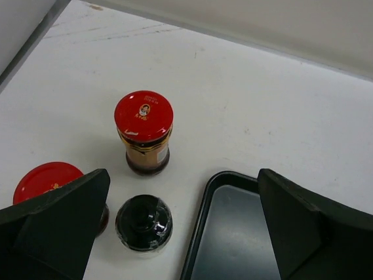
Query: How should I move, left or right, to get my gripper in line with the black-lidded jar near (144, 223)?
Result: For the black-lidded jar near (144, 223), it's left.
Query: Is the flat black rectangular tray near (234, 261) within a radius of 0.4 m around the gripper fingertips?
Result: Yes.
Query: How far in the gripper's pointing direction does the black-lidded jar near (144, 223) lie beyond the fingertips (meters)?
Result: About 0.017 m along the axis.
